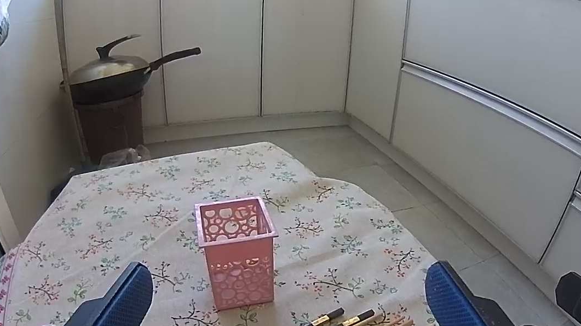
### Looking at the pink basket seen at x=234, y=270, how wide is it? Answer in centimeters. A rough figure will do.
7 cm

